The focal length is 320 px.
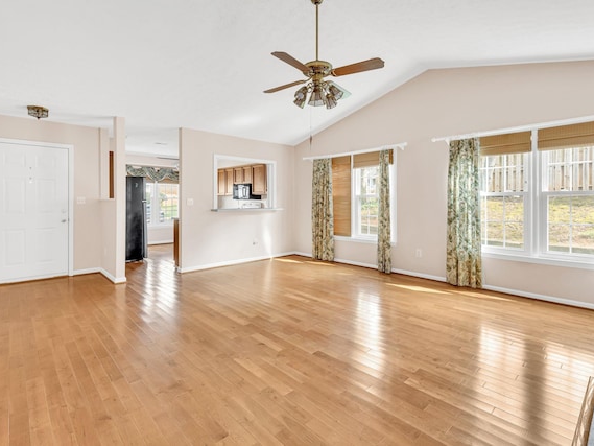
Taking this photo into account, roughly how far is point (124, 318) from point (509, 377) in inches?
140

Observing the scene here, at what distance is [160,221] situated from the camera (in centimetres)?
947

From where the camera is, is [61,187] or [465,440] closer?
[465,440]

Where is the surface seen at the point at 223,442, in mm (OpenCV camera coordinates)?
(-382, 1143, 1683)

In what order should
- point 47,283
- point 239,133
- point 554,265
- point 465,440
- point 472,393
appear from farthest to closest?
point 239,133 → point 47,283 → point 554,265 → point 472,393 → point 465,440

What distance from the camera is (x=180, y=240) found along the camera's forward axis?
18.8ft

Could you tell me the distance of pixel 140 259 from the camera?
275 inches

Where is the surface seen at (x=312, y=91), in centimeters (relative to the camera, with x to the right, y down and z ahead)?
(14, -115, 283)

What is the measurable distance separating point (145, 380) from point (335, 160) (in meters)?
5.31

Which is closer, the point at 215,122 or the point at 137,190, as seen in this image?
the point at 215,122

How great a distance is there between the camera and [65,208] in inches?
211

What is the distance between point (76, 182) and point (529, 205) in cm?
689

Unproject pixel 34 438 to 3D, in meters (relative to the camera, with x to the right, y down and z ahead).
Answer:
(-1.38, 1.14, 1.70)

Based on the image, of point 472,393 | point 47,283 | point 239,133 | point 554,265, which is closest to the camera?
point 472,393

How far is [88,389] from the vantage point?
215cm

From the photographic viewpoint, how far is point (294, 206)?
759 cm

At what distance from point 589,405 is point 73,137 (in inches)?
267

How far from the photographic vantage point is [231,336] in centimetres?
301

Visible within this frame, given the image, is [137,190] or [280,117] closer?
[280,117]

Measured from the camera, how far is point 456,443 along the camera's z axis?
5.47 feet

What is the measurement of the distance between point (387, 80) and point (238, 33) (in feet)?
8.88

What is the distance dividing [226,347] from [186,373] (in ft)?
1.56

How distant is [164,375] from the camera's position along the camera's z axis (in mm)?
2328
